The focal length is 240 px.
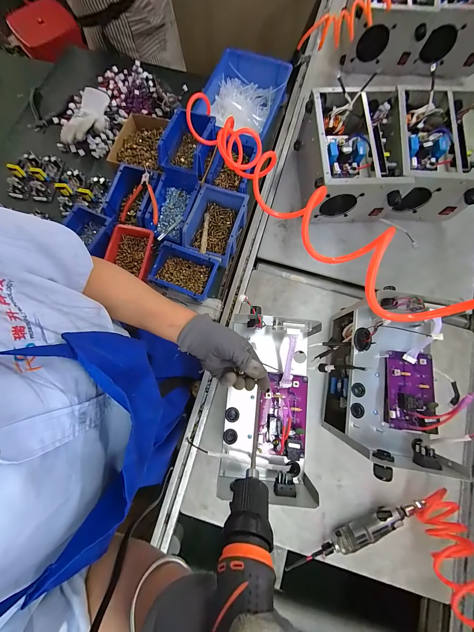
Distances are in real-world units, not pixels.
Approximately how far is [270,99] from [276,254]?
480 millimetres

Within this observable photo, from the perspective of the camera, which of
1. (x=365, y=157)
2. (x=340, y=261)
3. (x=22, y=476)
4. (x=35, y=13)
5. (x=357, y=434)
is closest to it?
(x=22, y=476)

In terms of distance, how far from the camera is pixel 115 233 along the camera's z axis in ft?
1.89

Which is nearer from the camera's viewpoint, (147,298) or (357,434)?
(147,298)

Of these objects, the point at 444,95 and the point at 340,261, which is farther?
the point at 444,95

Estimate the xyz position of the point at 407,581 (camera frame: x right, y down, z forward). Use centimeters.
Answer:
(36.3, 56.5, 50.2)

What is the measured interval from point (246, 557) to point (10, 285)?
0.28 m

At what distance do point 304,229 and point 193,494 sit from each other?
0.59 m

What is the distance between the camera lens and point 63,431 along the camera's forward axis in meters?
0.20

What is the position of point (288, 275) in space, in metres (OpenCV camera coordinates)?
(0.144, -0.115, 0.662)

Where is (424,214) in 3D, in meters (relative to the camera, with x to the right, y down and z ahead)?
(0.515, -0.280, 0.650)

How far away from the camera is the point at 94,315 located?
288 mm

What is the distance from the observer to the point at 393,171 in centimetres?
56.2

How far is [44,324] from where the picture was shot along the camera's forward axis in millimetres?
213

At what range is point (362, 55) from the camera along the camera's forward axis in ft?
2.44

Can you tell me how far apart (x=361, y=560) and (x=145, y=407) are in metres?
0.59

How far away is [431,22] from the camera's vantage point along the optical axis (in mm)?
658

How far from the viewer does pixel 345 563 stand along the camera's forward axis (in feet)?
1.65

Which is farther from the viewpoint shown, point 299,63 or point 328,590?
point 299,63

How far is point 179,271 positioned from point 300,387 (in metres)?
0.39

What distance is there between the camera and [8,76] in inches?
33.57

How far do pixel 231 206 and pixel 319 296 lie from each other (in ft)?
1.09

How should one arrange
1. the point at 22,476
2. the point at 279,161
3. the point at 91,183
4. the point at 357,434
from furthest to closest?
the point at 279,161
the point at 91,183
the point at 357,434
the point at 22,476
